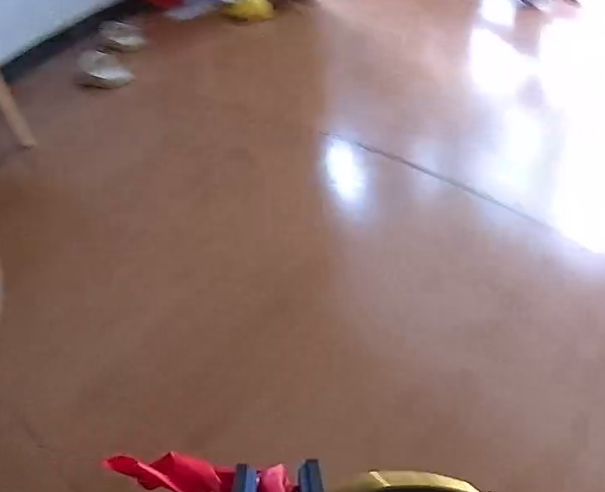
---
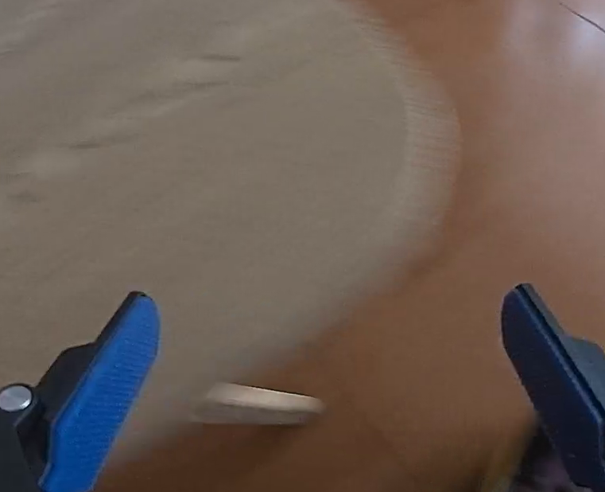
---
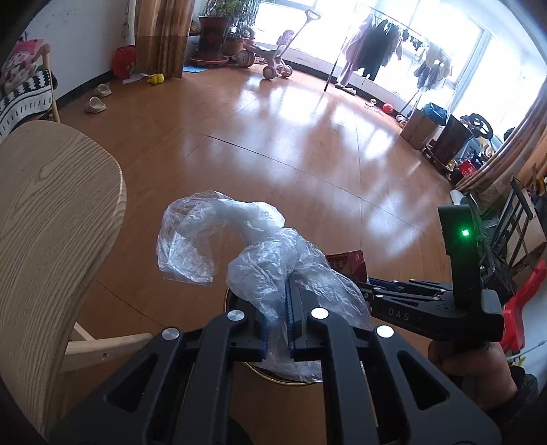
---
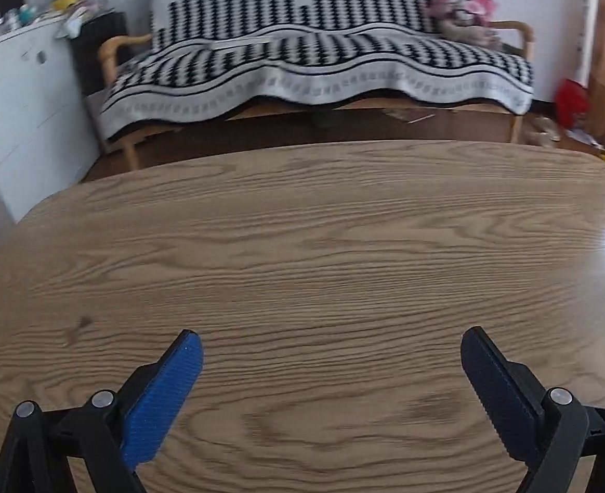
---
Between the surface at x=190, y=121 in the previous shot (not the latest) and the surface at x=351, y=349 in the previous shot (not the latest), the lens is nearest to the surface at x=351, y=349 in the previous shot (not the latest).
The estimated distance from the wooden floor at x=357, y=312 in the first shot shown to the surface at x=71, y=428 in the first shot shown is 44 cm.
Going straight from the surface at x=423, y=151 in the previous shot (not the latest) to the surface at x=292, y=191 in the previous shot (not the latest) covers 205 cm.
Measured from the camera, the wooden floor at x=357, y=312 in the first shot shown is 71 cm away.
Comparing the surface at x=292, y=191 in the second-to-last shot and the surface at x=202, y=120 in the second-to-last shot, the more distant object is the surface at x=202, y=120 in the second-to-last shot.
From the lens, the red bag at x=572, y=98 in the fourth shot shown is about 145 cm away.
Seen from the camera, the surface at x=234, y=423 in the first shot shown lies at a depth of 60 cm.
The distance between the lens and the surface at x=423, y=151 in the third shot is 187 cm.
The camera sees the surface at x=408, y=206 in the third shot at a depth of 105 cm.
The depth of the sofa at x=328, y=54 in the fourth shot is 89 cm.
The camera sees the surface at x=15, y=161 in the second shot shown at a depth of 24 cm.
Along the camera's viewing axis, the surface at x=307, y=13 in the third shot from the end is 24 cm out.
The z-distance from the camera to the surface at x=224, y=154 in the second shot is 21 cm.
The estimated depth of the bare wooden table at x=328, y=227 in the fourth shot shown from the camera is 32 cm.
